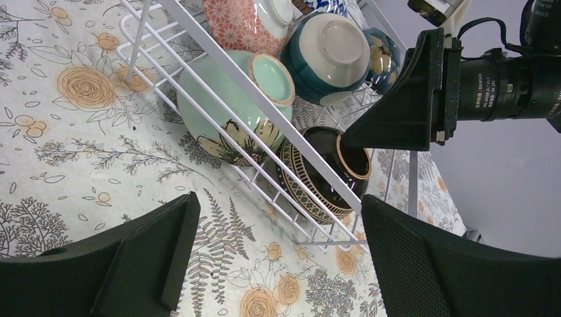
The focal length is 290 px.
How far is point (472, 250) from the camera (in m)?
0.07
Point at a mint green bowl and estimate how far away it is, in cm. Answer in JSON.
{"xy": [262, 66], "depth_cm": 24.6}
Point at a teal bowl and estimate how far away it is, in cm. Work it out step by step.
Position in the image: (326, 53)
Edge pixels: (308, 17), (345, 98)
Span in pixels = √((345 − 308)² + (98 − 17)²) = 89 px
Real span ≈ 10.5 cm
Depth = focal length × real span ÷ span in pixels = 290 × 10.5 ÷ 89 = 34.2 cm
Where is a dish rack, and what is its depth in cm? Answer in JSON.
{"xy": [188, 21], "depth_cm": 16.6}
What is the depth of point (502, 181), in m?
0.70
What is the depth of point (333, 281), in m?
0.33
